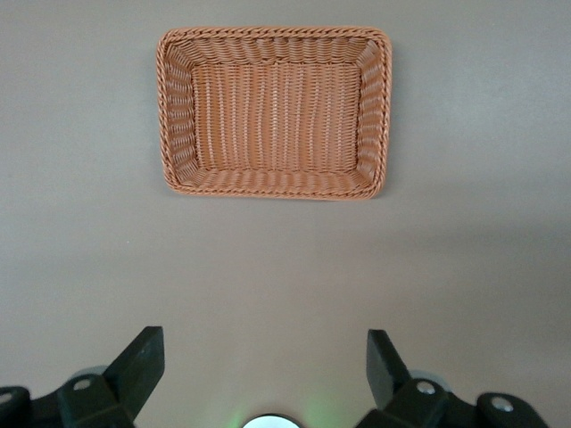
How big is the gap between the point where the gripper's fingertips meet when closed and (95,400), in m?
0.080

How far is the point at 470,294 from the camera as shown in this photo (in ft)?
1.985

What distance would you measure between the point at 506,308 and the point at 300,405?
0.422m

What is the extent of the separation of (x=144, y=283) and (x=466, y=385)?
0.633 metres

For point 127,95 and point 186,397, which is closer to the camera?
point 127,95

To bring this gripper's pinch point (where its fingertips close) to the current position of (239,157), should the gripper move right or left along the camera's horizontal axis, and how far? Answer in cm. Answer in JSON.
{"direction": "left", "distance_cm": 7.2}

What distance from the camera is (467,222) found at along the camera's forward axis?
0.582 metres

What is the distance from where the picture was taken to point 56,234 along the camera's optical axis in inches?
25.36

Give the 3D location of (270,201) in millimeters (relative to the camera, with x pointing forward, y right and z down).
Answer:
(602, -30, -28)

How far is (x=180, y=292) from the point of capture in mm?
648

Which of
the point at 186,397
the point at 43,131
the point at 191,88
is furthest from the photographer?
the point at 186,397

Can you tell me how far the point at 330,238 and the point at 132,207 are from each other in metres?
0.361

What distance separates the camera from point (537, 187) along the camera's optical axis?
56.3 centimetres

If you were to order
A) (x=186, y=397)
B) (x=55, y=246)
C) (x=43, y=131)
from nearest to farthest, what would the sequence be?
(x=43, y=131) → (x=55, y=246) → (x=186, y=397)

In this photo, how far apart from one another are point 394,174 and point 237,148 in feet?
0.875

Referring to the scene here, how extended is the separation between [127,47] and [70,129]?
175 mm

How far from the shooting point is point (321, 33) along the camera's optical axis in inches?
19.23

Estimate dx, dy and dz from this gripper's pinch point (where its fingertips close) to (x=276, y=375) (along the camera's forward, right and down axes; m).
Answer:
(0.501, -0.013, 0.243)

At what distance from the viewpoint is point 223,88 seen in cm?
56.7

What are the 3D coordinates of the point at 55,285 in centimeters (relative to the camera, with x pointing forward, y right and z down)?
(66.6, -45.2, 13.2)

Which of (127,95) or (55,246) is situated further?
(55,246)

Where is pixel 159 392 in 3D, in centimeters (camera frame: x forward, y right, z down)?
(69.4, -26.1, 35.4)

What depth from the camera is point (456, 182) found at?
0.571 metres

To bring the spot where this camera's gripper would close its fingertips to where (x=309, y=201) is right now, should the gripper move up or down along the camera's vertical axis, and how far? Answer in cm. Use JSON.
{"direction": "up", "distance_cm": 9.1}

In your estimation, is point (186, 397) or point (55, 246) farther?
point (186, 397)

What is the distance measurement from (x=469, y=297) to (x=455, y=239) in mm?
110

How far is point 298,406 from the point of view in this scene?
26.55 inches
